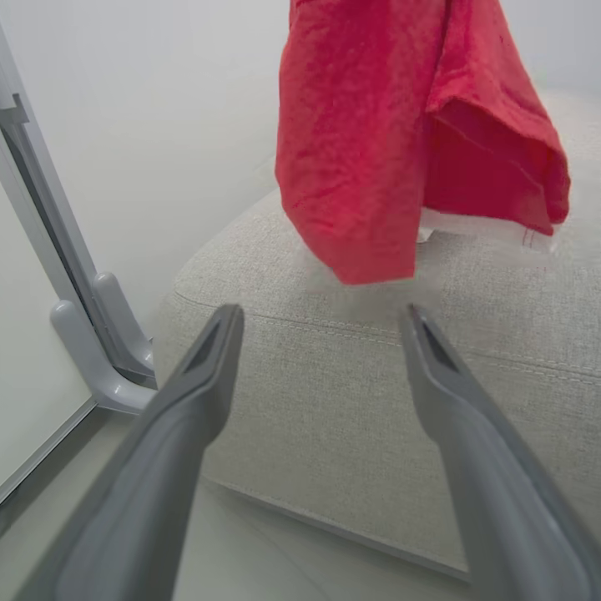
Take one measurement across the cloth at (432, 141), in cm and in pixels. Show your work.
True span ≈ 13.7 cm
Endpoints: (278, 141), (558, 141)
Span in the image = 558 - 278 = 280 px
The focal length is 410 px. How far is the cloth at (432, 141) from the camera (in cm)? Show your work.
Distance = focal length × true span / span in the image = 410 × 13.7 / 280 = 20.1 cm
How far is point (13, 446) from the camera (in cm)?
51.5
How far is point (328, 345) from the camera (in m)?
0.305
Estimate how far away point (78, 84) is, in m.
0.543
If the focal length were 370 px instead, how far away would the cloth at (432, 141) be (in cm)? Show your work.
Distance = focal length × true span / span in the image = 370 × 13.7 / 280 = 18.1 cm
